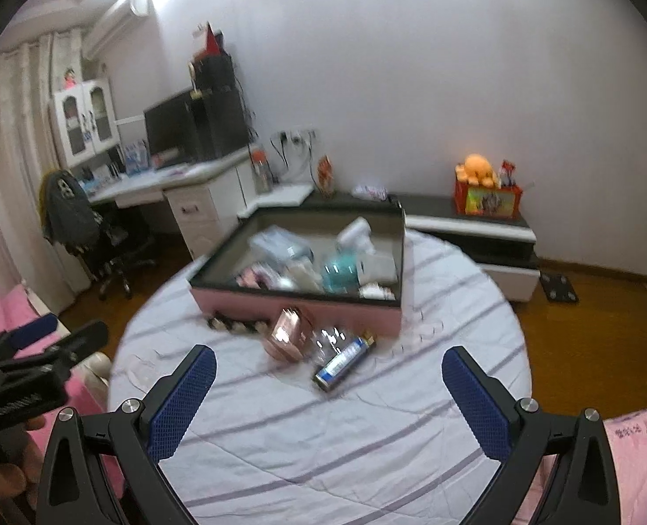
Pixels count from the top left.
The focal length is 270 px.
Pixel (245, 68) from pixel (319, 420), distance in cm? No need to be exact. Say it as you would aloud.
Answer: one hundred sixty-eight centimetres
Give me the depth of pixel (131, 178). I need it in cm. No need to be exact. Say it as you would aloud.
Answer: one hundred sixty-four centimetres
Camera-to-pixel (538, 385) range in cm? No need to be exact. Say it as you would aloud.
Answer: seventy-seven centimetres
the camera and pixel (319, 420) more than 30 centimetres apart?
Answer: no
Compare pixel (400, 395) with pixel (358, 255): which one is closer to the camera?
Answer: pixel (400, 395)
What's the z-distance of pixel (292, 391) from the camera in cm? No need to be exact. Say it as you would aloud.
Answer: twenty-five centimetres
